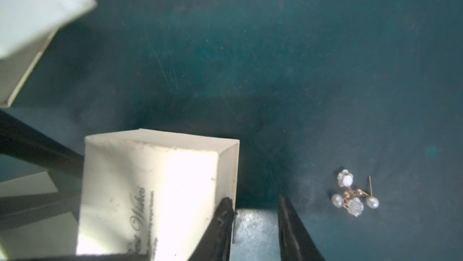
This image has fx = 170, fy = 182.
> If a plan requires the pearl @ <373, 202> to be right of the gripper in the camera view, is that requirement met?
Yes.
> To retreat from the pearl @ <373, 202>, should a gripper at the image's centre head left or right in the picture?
Left.
